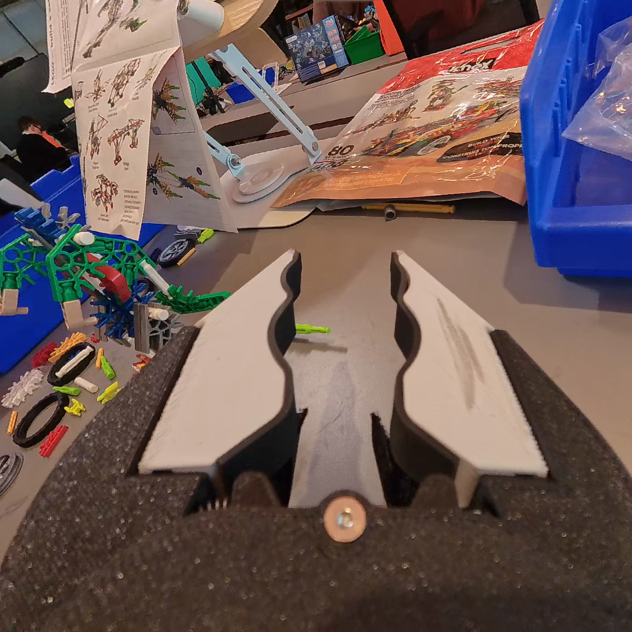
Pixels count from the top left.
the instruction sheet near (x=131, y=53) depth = 28.6 cm
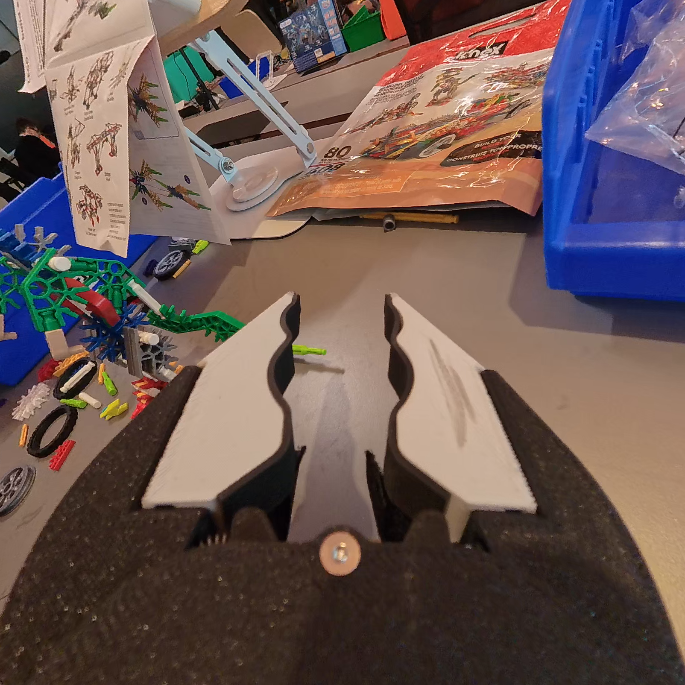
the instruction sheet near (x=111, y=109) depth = 22.4 cm
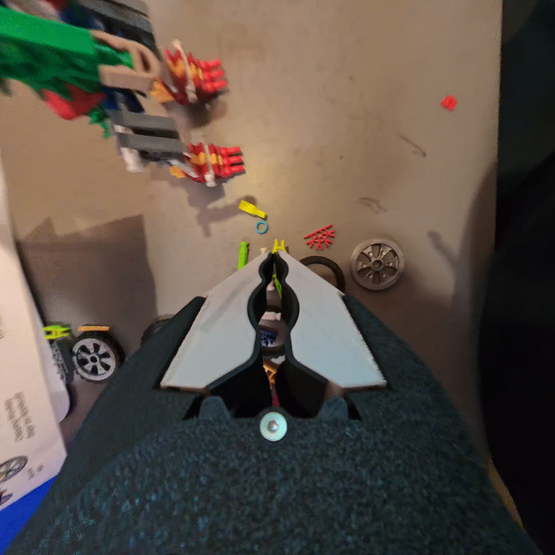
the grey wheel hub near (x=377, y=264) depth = 17.6 cm
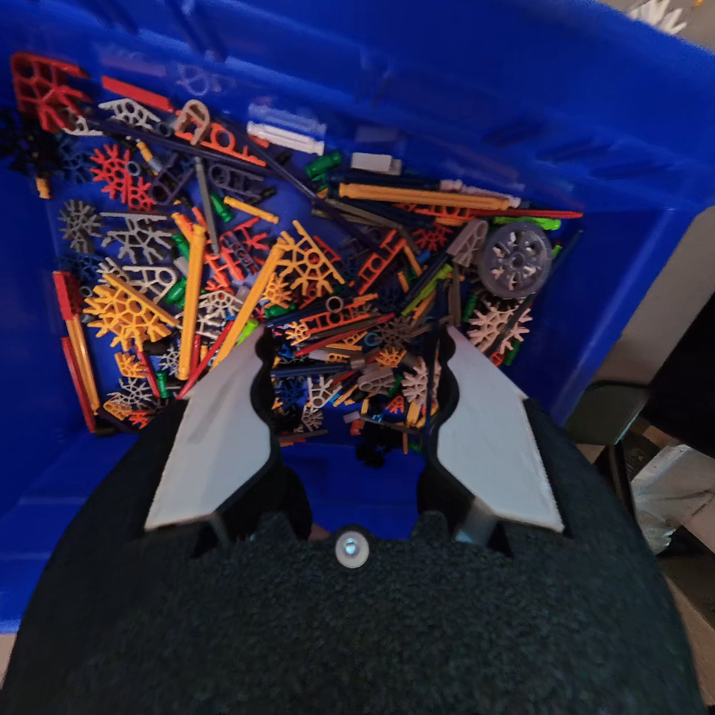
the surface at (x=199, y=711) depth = 3.6 cm
